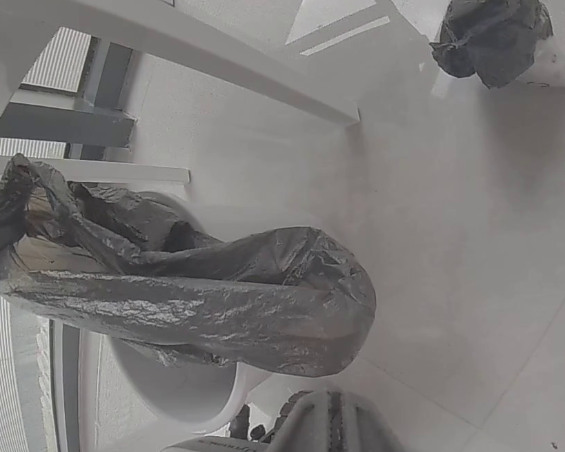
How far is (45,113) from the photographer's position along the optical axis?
0.574 meters

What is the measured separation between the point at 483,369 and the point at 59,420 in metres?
1.334

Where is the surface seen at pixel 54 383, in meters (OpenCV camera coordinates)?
(-0.753, 0.508, 1.021)

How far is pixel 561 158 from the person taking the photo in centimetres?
30.6

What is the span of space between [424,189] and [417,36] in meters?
0.191

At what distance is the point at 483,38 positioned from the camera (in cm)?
22.6

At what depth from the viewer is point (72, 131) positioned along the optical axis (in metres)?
0.630

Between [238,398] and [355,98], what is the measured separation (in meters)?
0.369

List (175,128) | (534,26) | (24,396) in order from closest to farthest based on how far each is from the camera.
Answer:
1. (534,26)
2. (175,128)
3. (24,396)

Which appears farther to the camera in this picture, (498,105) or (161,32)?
(498,105)

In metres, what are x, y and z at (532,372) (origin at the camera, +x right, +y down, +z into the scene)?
(0.285, 0.174, 0.336)

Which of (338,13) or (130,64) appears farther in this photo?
(130,64)

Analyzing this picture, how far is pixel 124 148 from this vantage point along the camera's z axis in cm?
73.5

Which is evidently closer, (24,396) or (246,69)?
(246,69)

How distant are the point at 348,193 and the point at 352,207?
1.9 centimetres

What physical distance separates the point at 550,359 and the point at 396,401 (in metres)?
0.207

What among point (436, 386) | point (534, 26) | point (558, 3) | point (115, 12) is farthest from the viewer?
point (436, 386)

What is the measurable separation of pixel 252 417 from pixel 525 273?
485mm

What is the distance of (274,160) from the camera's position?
0.519 meters

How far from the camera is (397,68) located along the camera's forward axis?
402 mm

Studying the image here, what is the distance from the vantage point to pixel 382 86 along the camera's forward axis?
41.6 cm

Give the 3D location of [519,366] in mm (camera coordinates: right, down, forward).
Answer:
(272, 168, 345)

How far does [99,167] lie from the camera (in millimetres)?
490
